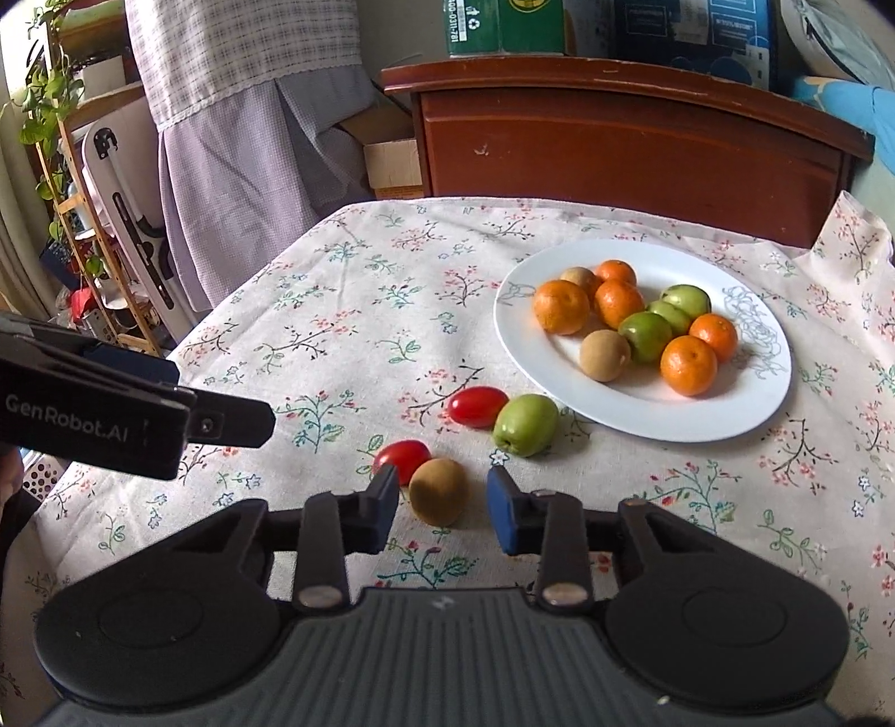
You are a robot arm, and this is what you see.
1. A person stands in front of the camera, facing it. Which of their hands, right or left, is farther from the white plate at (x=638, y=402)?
Right.
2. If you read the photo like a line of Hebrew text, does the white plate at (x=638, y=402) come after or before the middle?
Before.
